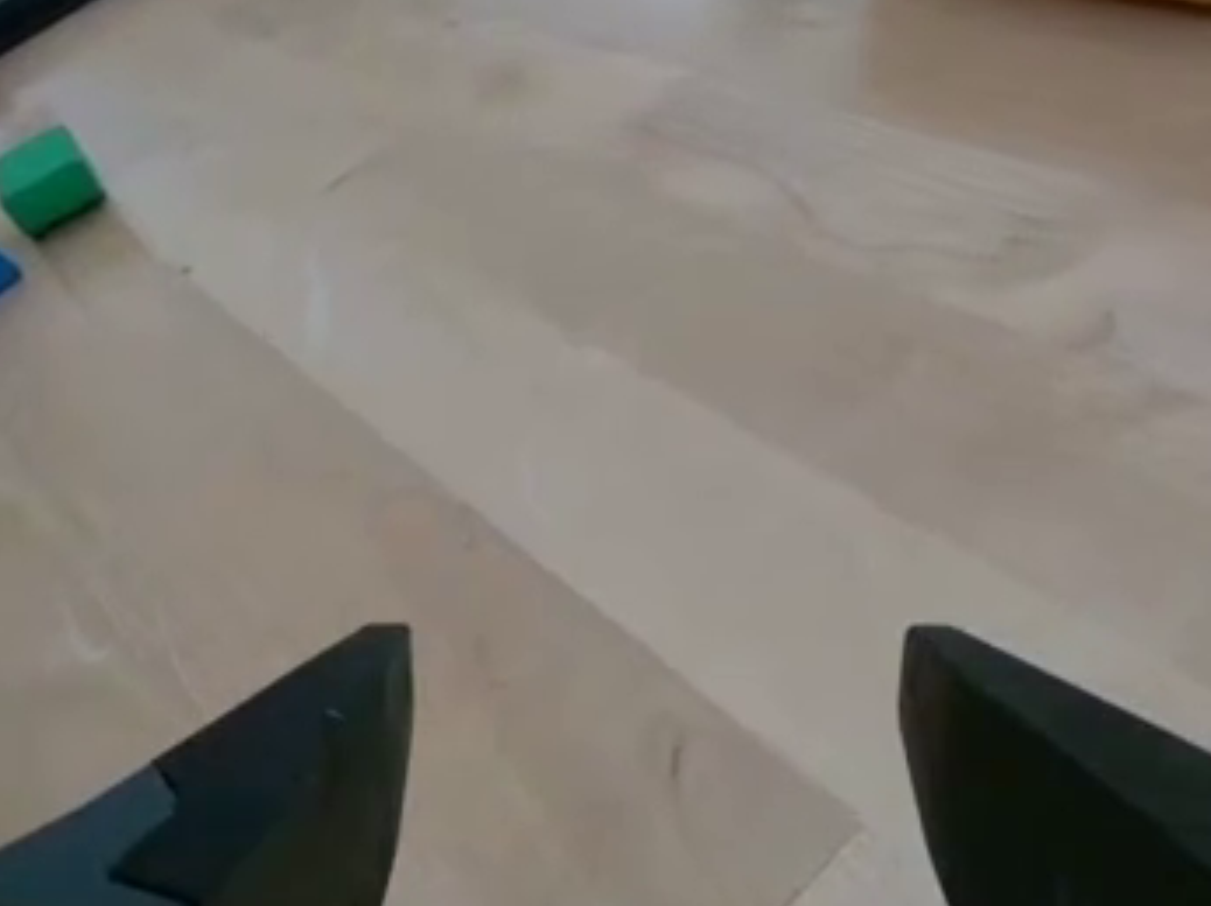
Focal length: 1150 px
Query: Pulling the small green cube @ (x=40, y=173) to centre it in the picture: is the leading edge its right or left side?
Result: Right.
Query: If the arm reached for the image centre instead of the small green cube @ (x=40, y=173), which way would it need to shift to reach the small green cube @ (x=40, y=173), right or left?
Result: Left.
